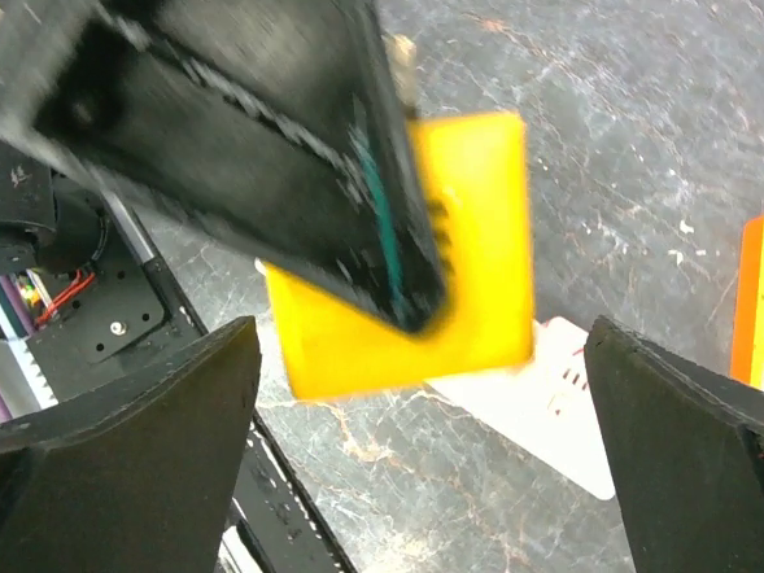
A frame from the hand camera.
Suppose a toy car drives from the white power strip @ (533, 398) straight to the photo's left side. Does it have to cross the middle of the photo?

yes

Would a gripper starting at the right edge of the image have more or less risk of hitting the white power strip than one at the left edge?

more

